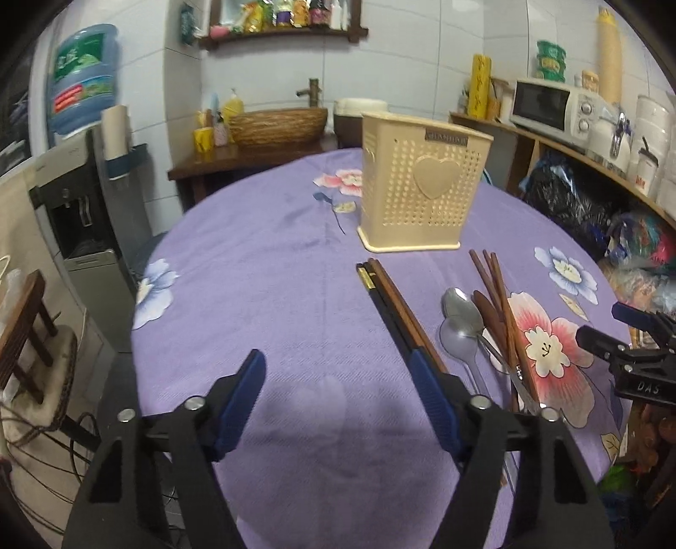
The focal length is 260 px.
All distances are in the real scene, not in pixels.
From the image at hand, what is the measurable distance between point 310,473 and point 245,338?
117 millimetres

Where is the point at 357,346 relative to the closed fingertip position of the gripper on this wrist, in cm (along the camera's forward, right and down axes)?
(6.9, 1.5, 1.5)

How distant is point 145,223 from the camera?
817mm

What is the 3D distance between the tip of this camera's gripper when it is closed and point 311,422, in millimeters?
61

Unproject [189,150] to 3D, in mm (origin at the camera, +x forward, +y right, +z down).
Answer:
(856, -633, -560)

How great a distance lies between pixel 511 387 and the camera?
0.17 meters

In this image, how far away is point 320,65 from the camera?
896 millimetres

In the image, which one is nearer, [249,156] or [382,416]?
[382,416]

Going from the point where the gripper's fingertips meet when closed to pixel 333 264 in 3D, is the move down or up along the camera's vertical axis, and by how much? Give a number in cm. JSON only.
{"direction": "up", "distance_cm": 5.5}

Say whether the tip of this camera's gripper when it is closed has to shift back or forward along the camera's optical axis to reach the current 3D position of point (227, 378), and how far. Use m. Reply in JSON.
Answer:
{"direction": "back", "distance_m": 0.046}

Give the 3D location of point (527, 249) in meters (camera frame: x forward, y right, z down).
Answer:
(0.337, 0.306, -0.056)

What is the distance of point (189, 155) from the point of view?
0.86m

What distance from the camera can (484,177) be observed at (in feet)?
3.34

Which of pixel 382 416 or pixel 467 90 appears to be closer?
pixel 382 416

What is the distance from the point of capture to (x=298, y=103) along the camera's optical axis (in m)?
1.01

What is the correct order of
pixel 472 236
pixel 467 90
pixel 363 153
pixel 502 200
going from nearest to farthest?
pixel 363 153, pixel 472 236, pixel 502 200, pixel 467 90

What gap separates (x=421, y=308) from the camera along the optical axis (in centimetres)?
23.6

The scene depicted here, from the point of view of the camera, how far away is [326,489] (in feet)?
0.38

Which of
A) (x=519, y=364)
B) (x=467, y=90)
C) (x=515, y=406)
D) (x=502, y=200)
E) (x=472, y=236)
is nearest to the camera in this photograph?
(x=515, y=406)

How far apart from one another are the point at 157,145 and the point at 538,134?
1.49 meters

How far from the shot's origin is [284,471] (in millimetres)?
124

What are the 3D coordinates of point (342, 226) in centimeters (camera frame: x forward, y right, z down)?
(34.5, 0.4, -7.8)

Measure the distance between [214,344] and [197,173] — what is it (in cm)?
78.2

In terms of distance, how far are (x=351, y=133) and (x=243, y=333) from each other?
769mm

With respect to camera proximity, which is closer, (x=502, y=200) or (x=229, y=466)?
(x=229, y=466)

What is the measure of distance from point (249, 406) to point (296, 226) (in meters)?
0.28

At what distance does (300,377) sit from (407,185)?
211 millimetres
